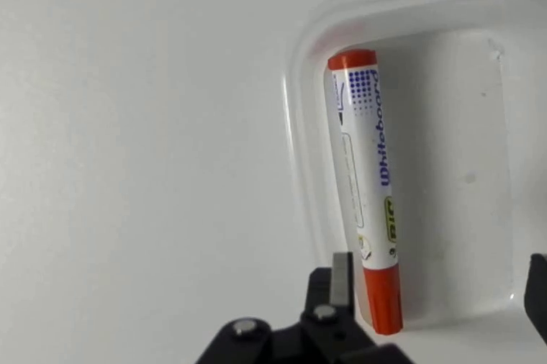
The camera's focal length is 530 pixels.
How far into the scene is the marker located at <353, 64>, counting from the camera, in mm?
around 220 mm
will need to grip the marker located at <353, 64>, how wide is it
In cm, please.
around 1.9 cm
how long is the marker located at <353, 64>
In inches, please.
around 5.2 in
